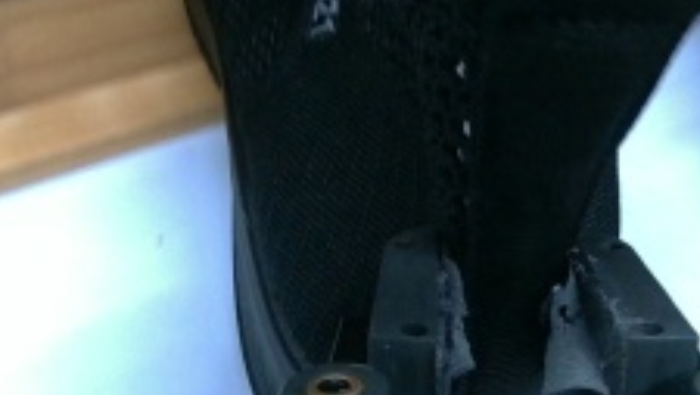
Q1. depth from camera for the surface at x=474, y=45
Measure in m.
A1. 0.073 m

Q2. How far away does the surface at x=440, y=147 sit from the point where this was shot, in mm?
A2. 87 mm

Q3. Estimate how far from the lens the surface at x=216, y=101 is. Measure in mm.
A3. 218 mm

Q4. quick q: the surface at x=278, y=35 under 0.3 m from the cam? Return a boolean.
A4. true

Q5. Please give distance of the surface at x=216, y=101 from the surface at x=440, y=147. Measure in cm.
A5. 14.2 cm

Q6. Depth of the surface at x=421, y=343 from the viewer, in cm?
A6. 7.5 cm

